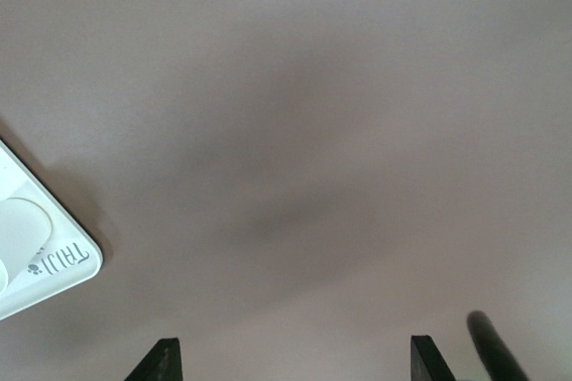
required lateral move for the white IKEA cup: left
distance from camera to the white IKEA cup: 39 centimetres
